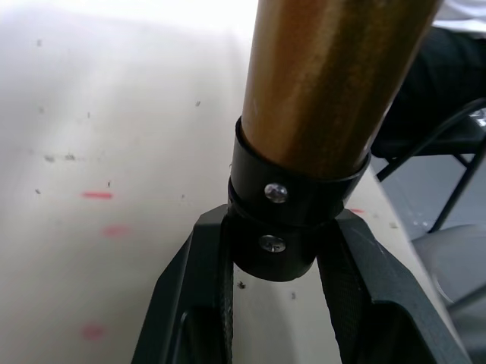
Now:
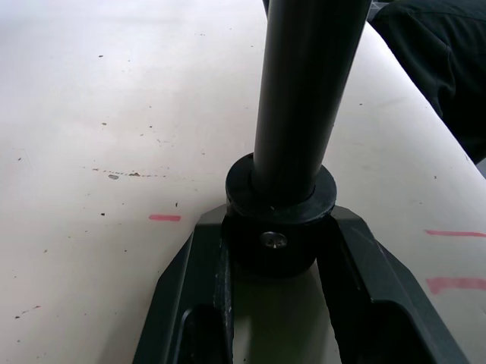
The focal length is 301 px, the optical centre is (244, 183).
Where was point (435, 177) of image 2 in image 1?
hidden
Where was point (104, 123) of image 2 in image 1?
[41, 109]
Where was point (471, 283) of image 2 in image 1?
hidden
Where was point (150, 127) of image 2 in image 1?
[88, 114]
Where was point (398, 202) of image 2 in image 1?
hidden
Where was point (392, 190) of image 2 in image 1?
hidden
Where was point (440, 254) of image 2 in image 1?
hidden
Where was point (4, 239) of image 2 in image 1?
out of view
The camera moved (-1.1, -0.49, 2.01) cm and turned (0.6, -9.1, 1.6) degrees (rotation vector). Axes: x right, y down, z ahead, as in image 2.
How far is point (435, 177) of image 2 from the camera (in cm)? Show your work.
Same point in image 1: hidden, so can't triangulate
Depth by eye ≈ 12.7 cm
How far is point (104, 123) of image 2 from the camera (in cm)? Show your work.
Same point in image 1: (41, 109)
Lens distortion: small
Corrected for the turn = (41, 109) rotated by (-0.6, 9.1, -1.6) degrees = (103, 123)
Disparity in x = 103 − 104 = -1 px, too small to triangulate
Depth by eye ≈ 14.2 cm
